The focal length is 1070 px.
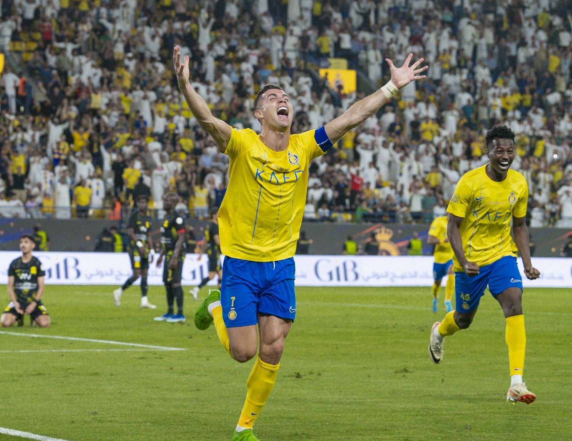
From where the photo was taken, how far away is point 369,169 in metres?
33.7

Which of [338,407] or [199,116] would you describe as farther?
[338,407]

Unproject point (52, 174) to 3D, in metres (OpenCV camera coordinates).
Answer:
(-6.42, -1.26, 29.46)

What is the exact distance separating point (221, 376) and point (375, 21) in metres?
31.4

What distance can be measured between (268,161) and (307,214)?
956 inches

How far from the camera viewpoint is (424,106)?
3783 centimetres

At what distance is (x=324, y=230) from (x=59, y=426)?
23594 mm

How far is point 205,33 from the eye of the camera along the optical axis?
36.5 meters

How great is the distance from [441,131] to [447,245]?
16.6m

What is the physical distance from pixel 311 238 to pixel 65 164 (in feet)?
24.1

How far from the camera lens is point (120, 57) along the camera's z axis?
34166 millimetres

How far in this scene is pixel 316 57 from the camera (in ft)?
129

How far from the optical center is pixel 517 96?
3994cm

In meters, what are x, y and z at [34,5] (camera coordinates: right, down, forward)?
(-7.92, -6.79, 33.84)

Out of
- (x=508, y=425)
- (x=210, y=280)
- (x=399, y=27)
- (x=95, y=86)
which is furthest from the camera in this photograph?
(x=399, y=27)

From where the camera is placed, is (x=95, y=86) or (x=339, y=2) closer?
(x=95, y=86)

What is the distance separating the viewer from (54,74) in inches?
1271

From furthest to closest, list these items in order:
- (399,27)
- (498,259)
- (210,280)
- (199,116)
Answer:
(399,27) > (210,280) > (498,259) > (199,116)

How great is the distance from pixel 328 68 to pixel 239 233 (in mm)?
32346

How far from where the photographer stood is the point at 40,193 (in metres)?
29.3

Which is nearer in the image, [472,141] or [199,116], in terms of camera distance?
[199,116]

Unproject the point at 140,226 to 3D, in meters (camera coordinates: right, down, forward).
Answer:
(-2.75, 0.12, 20.27)

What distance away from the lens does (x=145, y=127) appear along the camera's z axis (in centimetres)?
3236
